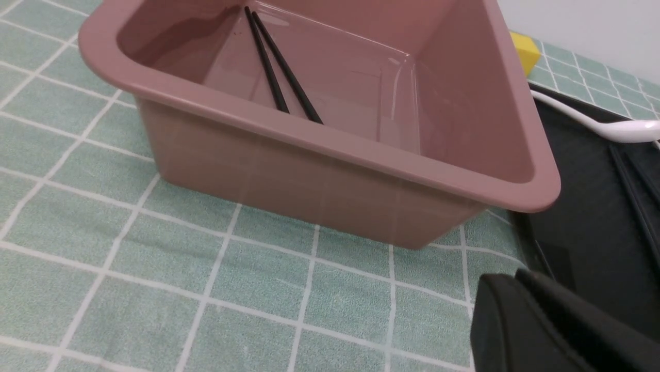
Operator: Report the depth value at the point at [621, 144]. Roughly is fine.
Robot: The depth at the point at [621, 144] is 481 mm.
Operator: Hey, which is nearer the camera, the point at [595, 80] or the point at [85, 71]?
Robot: Looking at the point at [595, 80] and the point at [85, 71], what sits nearer the lens is the point at [85, 71].
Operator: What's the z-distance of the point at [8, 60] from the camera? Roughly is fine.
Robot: The point at [8, 60] appears at a camera distance of 304 mm.
